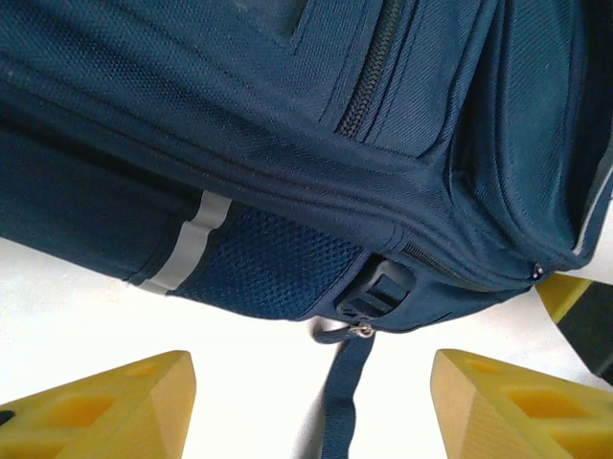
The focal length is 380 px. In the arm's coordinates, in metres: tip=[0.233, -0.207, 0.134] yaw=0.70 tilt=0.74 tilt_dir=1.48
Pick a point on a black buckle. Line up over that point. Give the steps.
Black buckle: pixel (381, 287)
Going straight down, the gripper lands at: (188, 307)
Error right in the image ≈ 0.072 m
Error up in the image ≈ 0.011 m
Image right, in the arm's axes = (cos(yaw), sin(yaw)) = (cos(0.70), sin(0.70)) = (0.765, 0.644)
Image up, in the arm's axes = (-sin(yaw), cos(yaw)) = (-0.644, 0.765)
Move = error right * image right + error up * image up = 0.072 * (0.765, 0.644) + 0.011 * (-0.644, 0.765) = (0.048, 0.055) m
New position = tip + move = (0.233, -0.207) + (0.048, 0.055) = (0.281, -0.152) m
Distance to move = sqrt(0.048^2 + 0.055^2) = 0.073 m
Lined up to begin with (within 0.02 m)? 0.073 >= 0.02, so no
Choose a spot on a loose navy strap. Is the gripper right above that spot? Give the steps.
Loose navy strap: pixel (345, 402)
Going straight down, the gripper lands at: (188, 307)
Error right in the image ≈ 0.098 m
Error up in the image ≈ -0.070 m
Image right, in the arm's axes = (cos(yaw), sin(yaw)) = (cos(0.70), sin(0.70)) = (0.765, 0.644)
Image up, in the arm's axes = (-sin(yaw), cos(yaw)) = (-0.644, 0.765)
Move = error right * image right + error up * image up = 0.098 * (0.765, 0.644) + (-0.070) * (-0.644, 0.765) = (0.120, 0.010) m
New position = tip + move = (0.233, -0.207) + (0.120, 0.010) = (0.353, -0.197) m
Distance to move = sqrt(0.120^2 + 0.010^2) = 0.120 m
Lined up (within 0.02 m)? 0.120 >= 0.02, so no
